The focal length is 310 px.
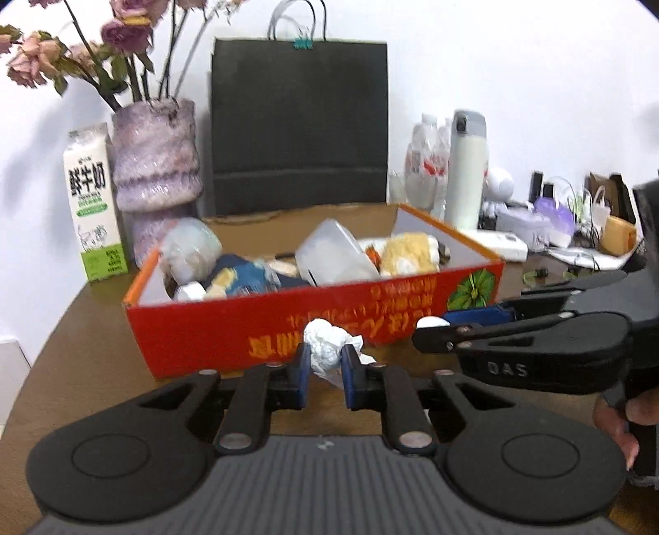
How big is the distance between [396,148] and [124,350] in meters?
0.562

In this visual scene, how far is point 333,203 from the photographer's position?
444 millimetres

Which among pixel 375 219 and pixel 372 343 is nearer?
pixel 372 343

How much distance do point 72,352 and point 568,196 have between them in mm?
1200

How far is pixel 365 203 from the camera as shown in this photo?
1.492ft

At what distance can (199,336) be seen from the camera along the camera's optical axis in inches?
8.10

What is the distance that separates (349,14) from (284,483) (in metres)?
0.636

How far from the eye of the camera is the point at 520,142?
0.636m

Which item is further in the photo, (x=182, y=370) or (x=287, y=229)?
(x=287, y=229)

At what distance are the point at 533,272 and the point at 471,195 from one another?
167mm

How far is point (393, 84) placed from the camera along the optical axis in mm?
498

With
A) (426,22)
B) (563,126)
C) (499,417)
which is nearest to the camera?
(499,417)

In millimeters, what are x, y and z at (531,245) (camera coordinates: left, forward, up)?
(-373, 469, 57)

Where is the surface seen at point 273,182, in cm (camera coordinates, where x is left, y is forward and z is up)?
(7.3, 40.9, 13.0)

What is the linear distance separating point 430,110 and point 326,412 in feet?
1.941

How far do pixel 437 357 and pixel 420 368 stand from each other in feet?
0.072

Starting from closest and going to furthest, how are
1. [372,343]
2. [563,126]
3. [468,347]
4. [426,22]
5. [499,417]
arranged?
[499,417]
[468,347]
[372,343]
[426,22]
[563,126]

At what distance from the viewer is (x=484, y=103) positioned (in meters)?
0.563

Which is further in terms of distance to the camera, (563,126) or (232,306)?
(563,126)

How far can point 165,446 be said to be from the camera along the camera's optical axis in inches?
2.05

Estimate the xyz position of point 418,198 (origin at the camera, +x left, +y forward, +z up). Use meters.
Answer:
(-0.156, 0.493, 0.132)

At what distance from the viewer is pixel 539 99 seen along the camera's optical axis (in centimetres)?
59.0

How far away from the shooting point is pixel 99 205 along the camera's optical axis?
34.6cm
